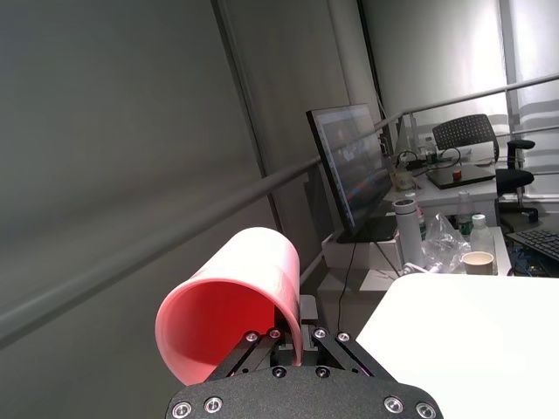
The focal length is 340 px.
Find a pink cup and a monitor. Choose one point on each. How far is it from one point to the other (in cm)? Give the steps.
Pink cup: pixel (231, 297), depth ≈ 21.0 cm
Monitor: pixel (348, 143), depth ≈ 111.8 cm
Gap across the image ≈ 37.4 cm
Depth gap = 111.8 − 21.0 = 90.8 cm
Straight-line distance = √(gap across the image² + depth gap²) = √(37.4² + 90.8²) = 98.2 cm
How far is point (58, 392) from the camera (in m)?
0.637
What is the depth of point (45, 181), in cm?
66.3
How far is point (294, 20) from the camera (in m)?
1.759
